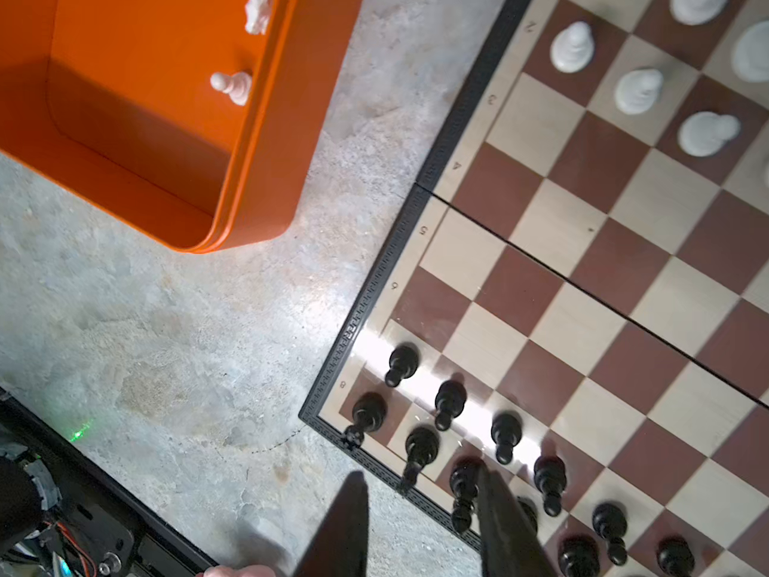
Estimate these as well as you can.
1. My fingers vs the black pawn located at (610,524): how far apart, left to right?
0.091 metres to the right
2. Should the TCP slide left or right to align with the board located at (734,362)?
right
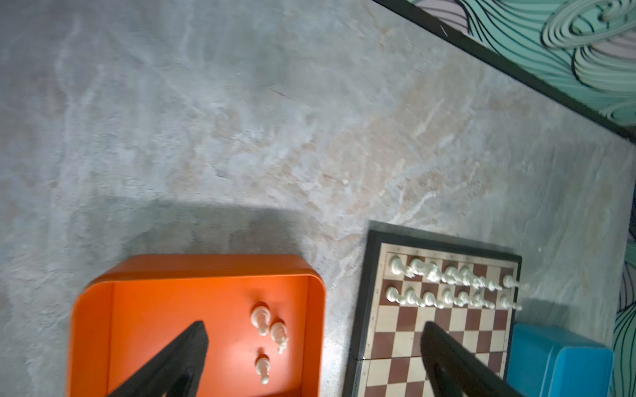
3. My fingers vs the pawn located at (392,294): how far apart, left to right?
0.098 metres to the right
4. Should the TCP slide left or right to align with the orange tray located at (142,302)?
left
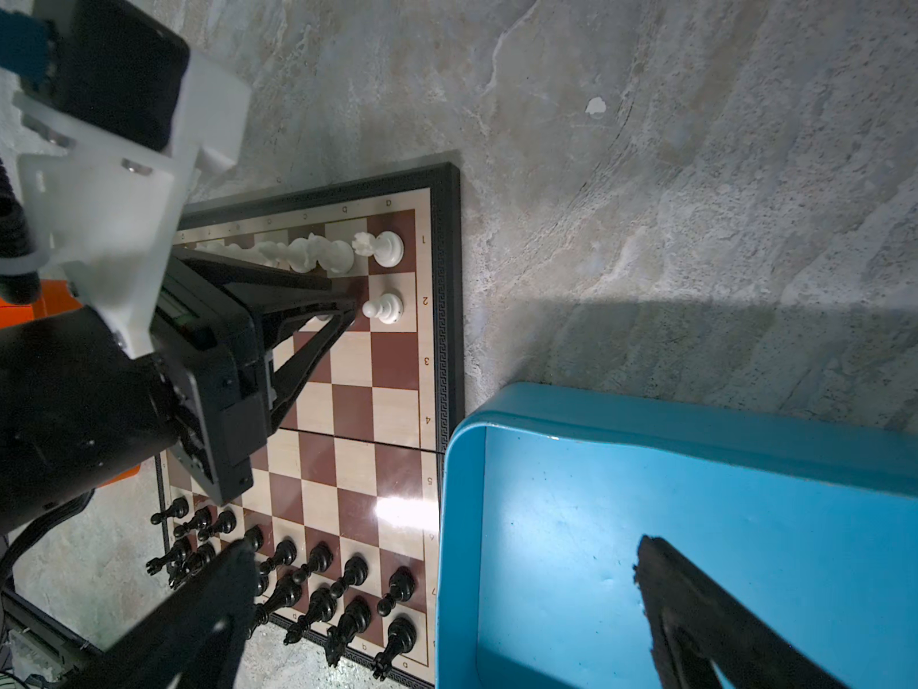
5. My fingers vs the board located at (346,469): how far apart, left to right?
0.060 metres to the left
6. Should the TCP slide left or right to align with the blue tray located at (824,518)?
right
